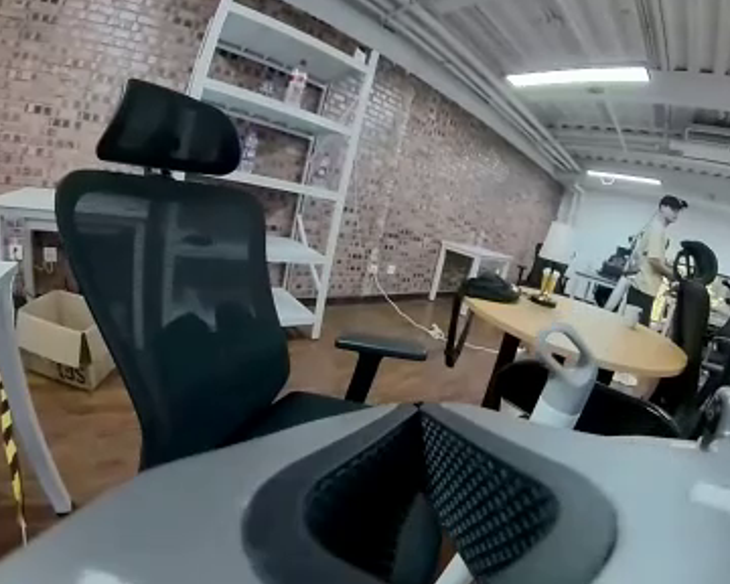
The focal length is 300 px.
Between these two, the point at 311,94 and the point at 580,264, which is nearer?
the point at 311,94

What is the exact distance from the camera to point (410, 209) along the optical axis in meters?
3.070

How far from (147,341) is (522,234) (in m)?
5.387

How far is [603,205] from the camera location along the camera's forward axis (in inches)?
164.33

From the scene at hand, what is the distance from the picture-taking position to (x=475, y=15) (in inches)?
78.94

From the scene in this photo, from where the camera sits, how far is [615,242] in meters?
4.093

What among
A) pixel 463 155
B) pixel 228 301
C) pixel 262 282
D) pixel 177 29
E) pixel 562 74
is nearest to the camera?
pixel 228 301

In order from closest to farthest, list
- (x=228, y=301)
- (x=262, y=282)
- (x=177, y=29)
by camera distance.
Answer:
1. (x=228, y=301)
2. (x=262, y=282)
3. (x=177, y=29)

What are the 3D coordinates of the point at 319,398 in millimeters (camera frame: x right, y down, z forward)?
(-127, 290, 825)

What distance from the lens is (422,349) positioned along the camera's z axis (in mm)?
772

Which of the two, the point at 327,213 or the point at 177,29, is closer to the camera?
the point at 177,29

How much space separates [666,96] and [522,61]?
1.554 metres

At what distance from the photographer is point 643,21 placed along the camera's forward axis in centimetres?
120.1

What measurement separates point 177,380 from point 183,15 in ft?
7.300

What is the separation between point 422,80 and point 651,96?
2.252 m

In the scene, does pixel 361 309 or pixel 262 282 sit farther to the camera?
pixel 361 309

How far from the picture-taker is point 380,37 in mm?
2153

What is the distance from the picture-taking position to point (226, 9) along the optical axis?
3.591 feet

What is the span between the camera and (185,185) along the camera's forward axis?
60.1 cm

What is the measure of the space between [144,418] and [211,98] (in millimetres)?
1810

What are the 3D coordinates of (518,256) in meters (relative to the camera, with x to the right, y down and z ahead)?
(2.670, -0.596, 4.892)

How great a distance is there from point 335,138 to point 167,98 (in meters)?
1.956

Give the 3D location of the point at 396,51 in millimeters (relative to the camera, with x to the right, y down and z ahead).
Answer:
(225, -2183, 2288)
